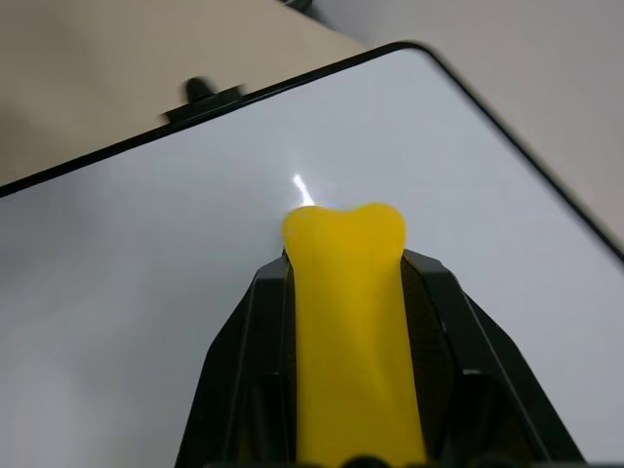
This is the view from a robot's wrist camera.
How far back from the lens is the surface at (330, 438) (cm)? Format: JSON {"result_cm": 7.6}
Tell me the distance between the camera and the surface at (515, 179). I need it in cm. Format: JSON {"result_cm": 12.2}
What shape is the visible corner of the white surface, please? Rounded
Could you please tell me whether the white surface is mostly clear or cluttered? Mostly clear
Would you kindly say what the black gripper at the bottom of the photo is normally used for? It is normally used for grasping and holding objects.
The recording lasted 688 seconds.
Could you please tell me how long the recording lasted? 688 seconds
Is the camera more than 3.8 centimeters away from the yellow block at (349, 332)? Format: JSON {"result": true}
